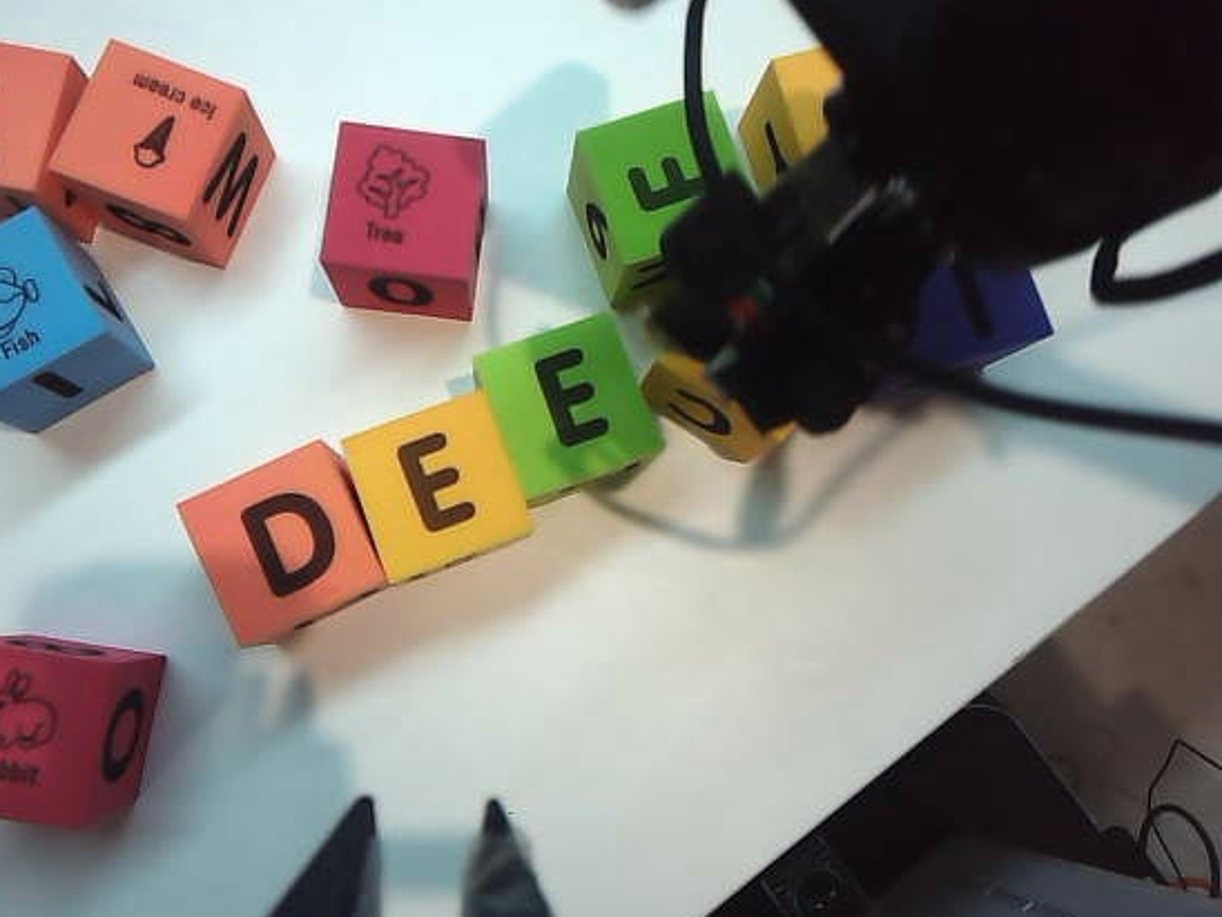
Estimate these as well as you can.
Planning a pinch grasp: is the pink Tree block located at [402, 221] narrower than the 2.7cm finger gap? Answer yes or no.
Answer: no
camera to the blue Fish block located at [25, 320] distance pls
(in centimetres) A rough figure will do.
Answer: 33cm
